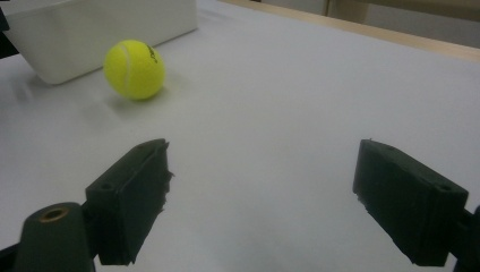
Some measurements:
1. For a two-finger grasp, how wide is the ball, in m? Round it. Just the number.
0.06
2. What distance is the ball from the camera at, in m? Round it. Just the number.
0.26
